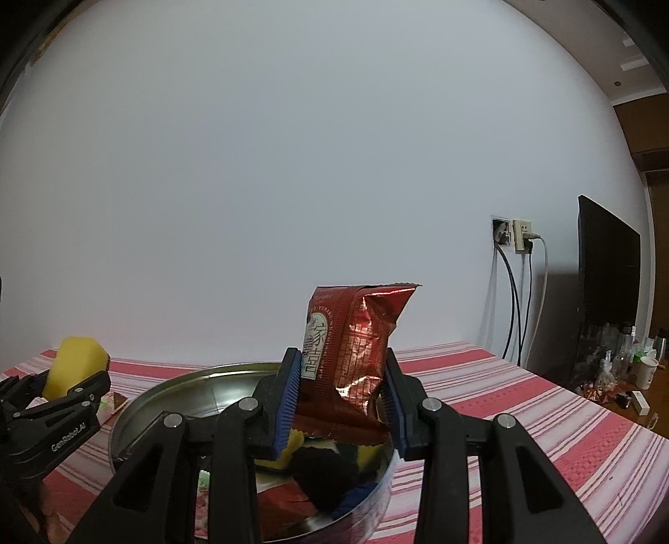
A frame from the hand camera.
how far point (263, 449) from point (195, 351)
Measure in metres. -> 0.448 metres
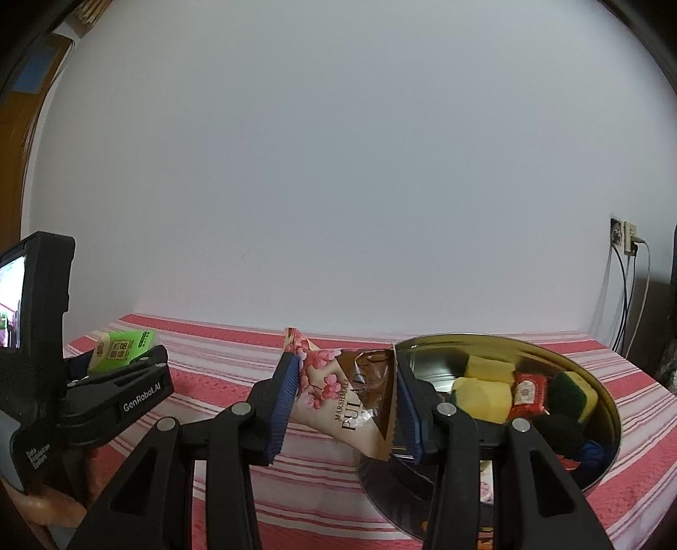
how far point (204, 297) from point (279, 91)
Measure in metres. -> 0.386 metres
